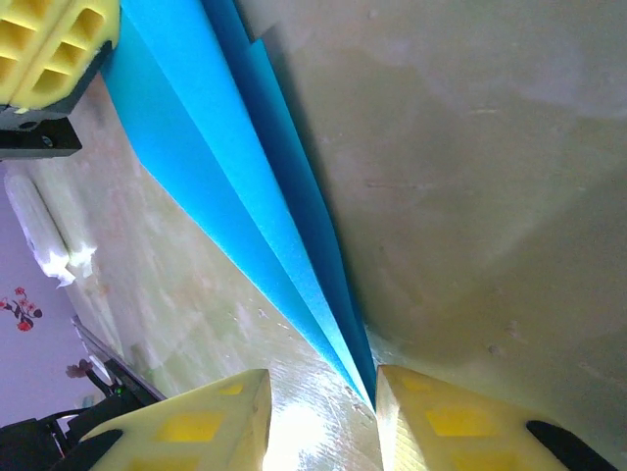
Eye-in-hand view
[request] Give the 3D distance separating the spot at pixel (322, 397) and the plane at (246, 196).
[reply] 0.073 m
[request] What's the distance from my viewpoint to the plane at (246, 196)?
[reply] 0.103 m
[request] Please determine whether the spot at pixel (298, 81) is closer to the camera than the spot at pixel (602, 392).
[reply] no
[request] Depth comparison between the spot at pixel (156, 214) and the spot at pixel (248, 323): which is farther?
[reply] the spot at pixel (156, 214)
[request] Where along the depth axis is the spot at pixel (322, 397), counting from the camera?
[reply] 0.129 m
